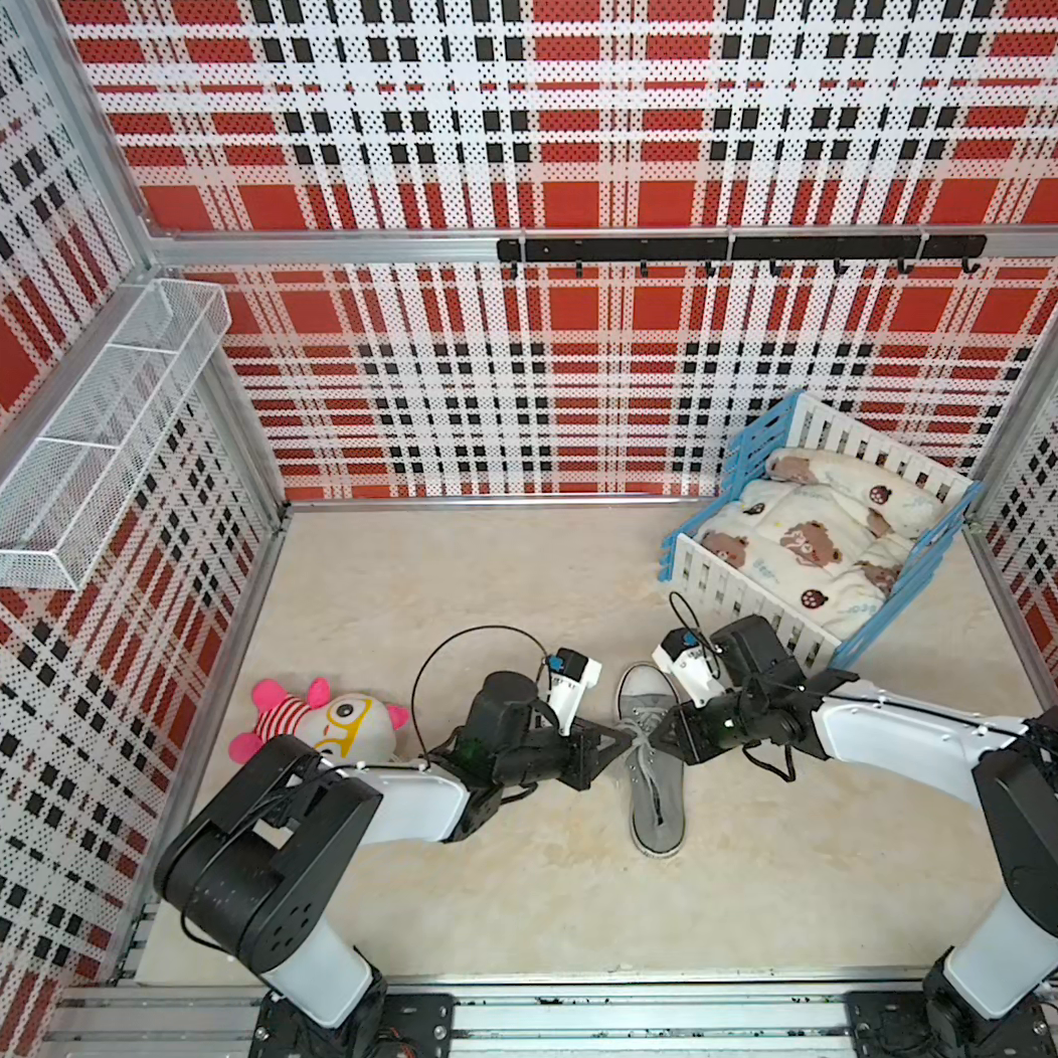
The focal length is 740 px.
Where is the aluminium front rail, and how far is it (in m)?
(86, 1037), 0.766 m
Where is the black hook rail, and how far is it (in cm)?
(577, 248), 89.5 cm
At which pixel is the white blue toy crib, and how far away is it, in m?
(817, 523), 1.051 m
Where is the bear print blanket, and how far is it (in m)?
(838, 542), 1.037 m
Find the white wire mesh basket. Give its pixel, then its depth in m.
(45, 526), 0.698 m
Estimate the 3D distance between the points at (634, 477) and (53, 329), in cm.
82.0
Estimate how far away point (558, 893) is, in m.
0.84
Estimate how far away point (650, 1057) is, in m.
0.74
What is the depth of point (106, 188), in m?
0.84
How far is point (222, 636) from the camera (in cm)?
112.8
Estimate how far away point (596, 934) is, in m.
0.82
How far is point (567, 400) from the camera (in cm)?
114.1
